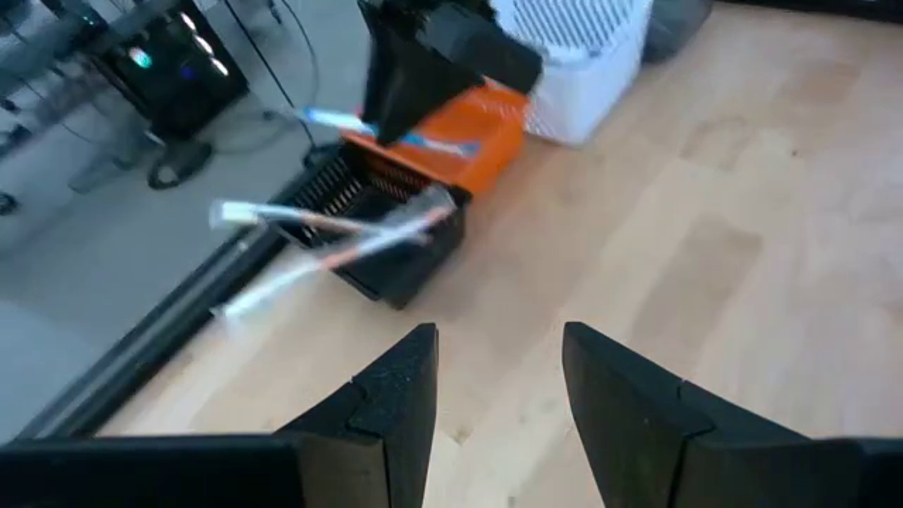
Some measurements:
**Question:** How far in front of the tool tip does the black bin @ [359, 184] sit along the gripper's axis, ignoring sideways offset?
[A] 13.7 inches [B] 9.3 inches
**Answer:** A

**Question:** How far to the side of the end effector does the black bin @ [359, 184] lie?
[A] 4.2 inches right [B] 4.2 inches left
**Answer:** B

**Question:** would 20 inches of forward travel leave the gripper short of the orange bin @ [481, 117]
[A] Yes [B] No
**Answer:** B

